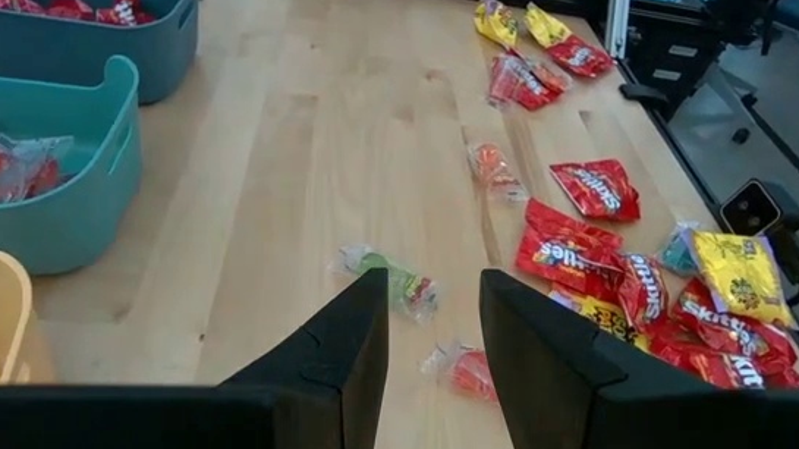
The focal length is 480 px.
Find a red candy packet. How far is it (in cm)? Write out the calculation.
Location: (593, 181)
Endpoints: (567, 194), (634, 189)
Span in the image = √((634 − 567)² + (194 − 189)²) = 67 px
Physical span ≈ 6.1 cm
Distance from the camera = focal length × physical span ÷ span in the image = 480 × 6.1 ÷ 67 = 43.7 cm
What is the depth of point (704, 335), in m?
0.326
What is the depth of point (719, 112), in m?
2.404
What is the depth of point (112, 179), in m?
0.282
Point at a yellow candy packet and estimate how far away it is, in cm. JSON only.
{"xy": [736, 261], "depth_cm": 36.4}
